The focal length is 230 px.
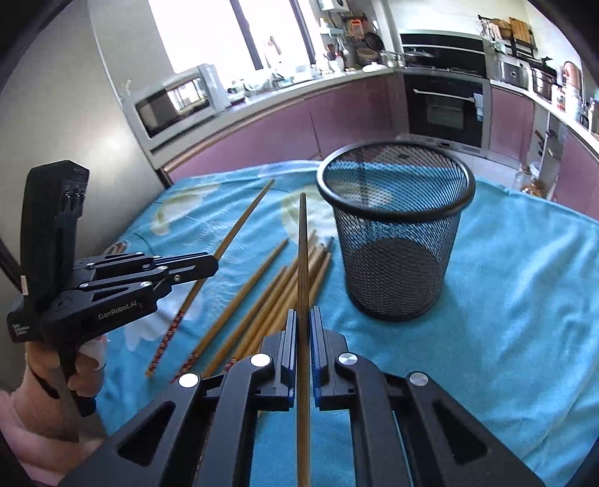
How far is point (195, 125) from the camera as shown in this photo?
73.7cm

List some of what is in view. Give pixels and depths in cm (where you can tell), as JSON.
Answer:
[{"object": "darker chopstick", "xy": [303, 255], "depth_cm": 15.5}, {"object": "mesh holder", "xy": [396, 239]}]

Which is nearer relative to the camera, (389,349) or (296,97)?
(389,349)

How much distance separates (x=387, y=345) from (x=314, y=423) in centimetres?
7.2

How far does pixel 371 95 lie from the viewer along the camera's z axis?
133.4 cm

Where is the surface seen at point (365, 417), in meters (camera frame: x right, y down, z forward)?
(0.018, 0.044, 0.051)

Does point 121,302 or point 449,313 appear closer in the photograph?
point 121,302

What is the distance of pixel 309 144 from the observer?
1030 millimetres

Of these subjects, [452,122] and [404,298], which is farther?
[452,122]

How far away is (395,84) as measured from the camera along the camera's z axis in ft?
5.082

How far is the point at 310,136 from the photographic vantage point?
1.019 metres

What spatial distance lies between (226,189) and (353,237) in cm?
31.5

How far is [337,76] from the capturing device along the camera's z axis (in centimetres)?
99.0

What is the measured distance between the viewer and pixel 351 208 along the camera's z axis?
0.097 m

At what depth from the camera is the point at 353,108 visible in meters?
1.216

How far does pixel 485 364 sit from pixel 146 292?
223 millimetres

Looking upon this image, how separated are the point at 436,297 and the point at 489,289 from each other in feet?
0.180

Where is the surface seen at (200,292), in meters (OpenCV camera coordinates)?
(-0.106, 0.034, 0.225)
